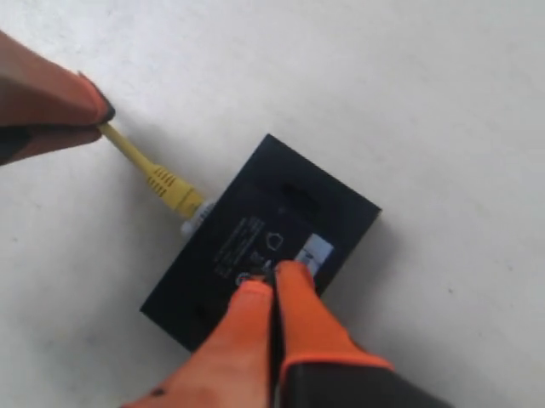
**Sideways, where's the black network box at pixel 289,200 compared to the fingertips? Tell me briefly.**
Probably 0.5 cm right.

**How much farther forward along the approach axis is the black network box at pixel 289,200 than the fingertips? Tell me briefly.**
Around 3.8 cm to go.

